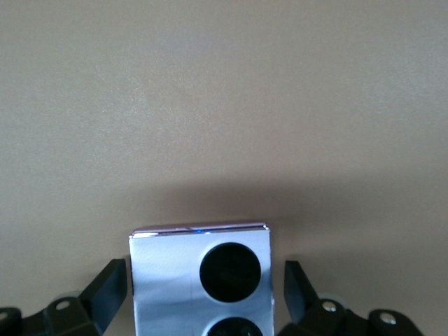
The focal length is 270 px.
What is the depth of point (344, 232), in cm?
16.2
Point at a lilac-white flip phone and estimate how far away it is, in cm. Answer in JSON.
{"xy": [201, 281], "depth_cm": 14.2}
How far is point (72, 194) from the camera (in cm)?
15.3
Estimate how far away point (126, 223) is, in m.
0.155
